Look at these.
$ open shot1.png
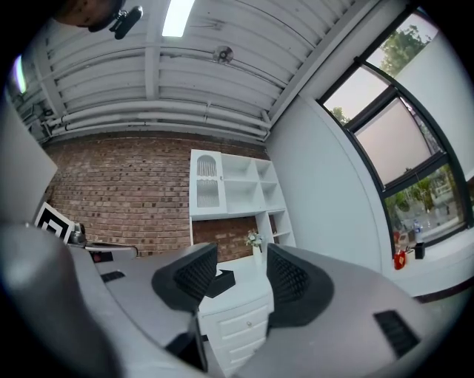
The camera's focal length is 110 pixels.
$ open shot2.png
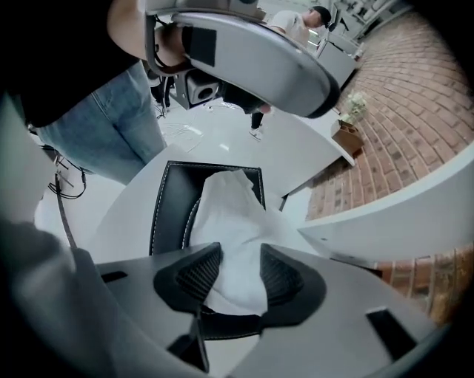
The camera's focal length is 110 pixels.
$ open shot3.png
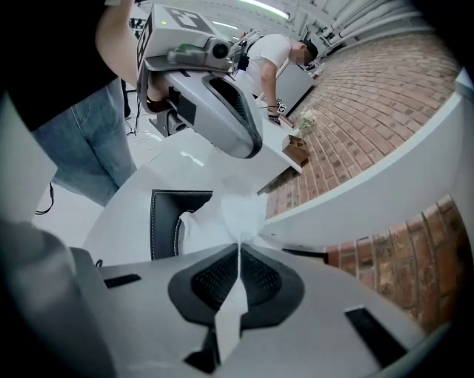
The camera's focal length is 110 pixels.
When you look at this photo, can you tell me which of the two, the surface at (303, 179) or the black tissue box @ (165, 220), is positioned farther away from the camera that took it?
the surface at (303, 179)

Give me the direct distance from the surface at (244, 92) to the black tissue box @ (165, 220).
roughly 20.1 centimetres

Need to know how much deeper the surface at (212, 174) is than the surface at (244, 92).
roughly 93.5 centimetres

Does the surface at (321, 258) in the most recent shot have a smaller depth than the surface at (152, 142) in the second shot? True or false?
true

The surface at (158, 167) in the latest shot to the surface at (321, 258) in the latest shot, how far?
roughly 121.3 centimetres

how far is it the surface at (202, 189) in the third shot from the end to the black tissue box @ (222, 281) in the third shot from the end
roughly 67.4 centimetres

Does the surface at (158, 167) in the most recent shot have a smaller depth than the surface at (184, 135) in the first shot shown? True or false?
true

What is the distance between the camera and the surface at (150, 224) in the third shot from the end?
roughly 85.9 centimetres

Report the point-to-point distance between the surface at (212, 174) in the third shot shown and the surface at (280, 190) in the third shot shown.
roughly 62.1 centimetres

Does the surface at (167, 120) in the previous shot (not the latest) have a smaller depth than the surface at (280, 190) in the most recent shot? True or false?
false

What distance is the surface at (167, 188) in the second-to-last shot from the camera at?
roughly 11.1 centimetres

